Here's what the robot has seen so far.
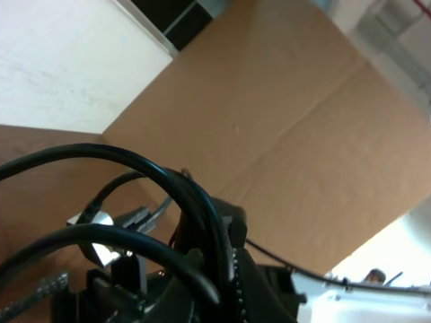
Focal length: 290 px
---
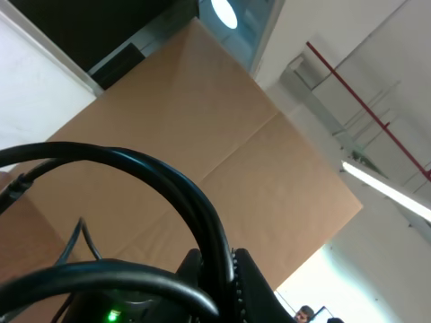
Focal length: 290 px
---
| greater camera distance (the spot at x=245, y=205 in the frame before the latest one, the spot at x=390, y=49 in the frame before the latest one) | spot at x=390, y=49 in the frame before the latest one |
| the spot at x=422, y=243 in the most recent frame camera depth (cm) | 328.3 |
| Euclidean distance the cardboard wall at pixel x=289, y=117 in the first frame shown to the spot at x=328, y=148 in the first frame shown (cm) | 14.6 |
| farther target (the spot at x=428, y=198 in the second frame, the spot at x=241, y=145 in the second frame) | spot at x=428, y=198 in the second frame |
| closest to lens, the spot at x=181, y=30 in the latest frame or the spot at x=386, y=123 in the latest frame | spot at x=181, y=30 in the latest frame |
